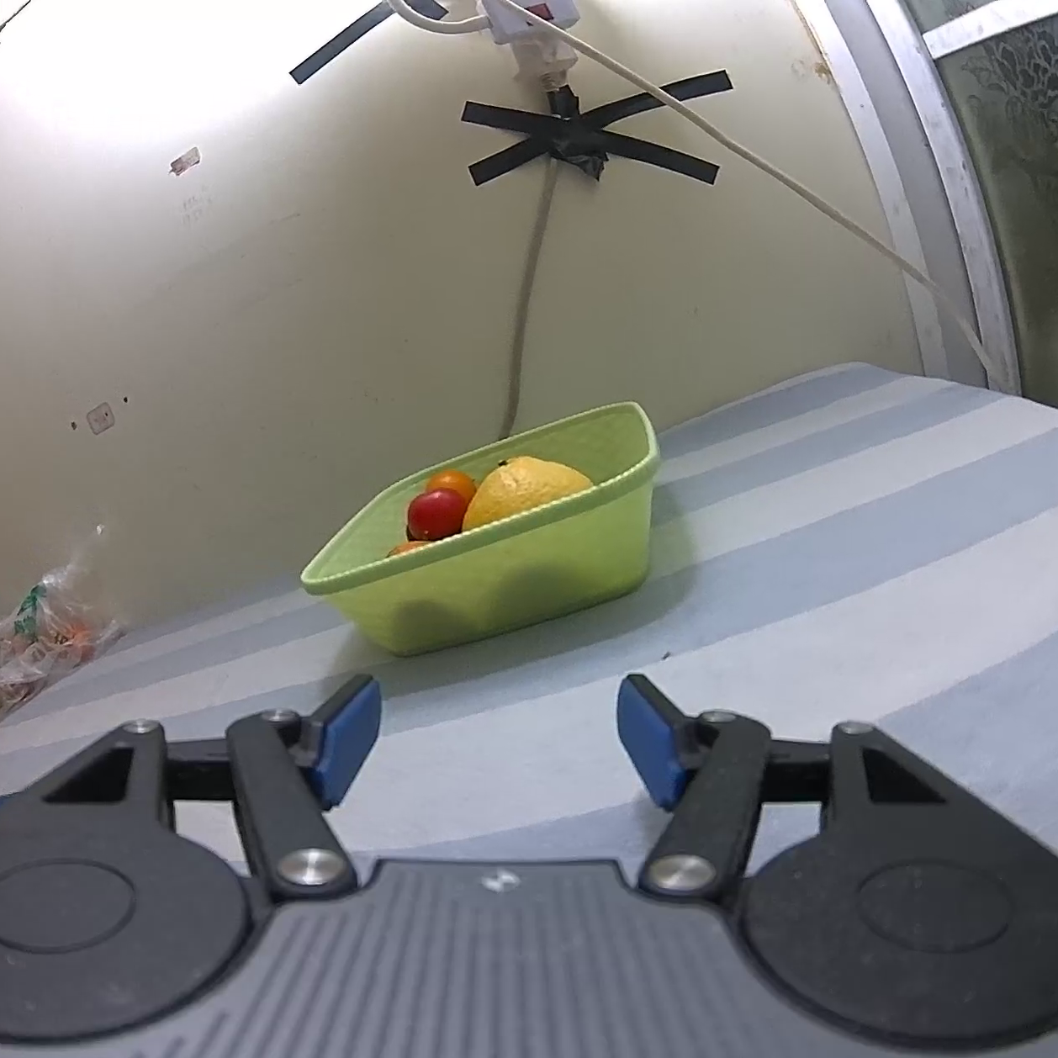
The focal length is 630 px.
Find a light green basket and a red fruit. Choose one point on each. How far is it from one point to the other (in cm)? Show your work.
Light green basket: pixel (563, 556), depth ≈ 25.0 cm
Red fruit: pixel (437, 510), depth ≈ 30.0 cm
Difference in the image plane ≈ 5.9 cm
Depth difference = 30.0 − 25.0 = 5.0 cm
Total distance = √(difference in the image plane² + depth difference²) = √(5.9² + 5.0²) = 7.7 cm
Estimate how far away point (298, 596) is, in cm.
46.6
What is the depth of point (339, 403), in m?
0.514
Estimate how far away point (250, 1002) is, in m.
0.037
